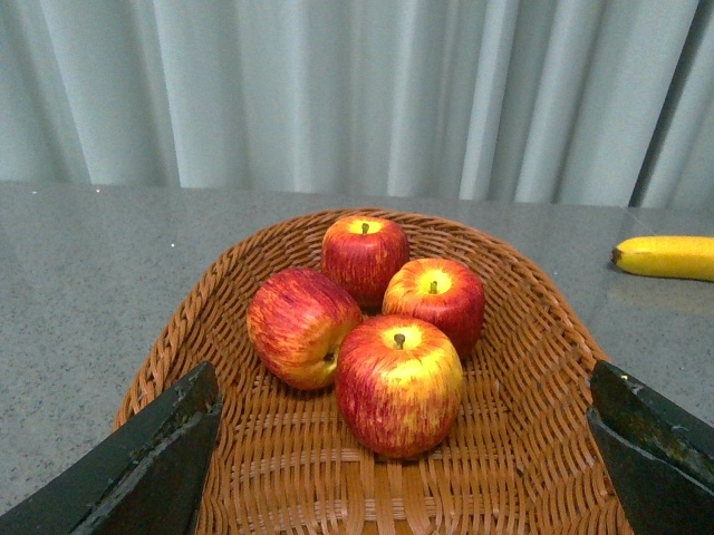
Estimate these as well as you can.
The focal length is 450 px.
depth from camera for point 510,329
31.2 cm
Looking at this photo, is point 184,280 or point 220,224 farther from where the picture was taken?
Point 220,224
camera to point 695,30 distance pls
53.6 cm
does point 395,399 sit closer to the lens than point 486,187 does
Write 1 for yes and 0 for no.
1
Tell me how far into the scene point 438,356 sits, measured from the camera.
23.3 cm
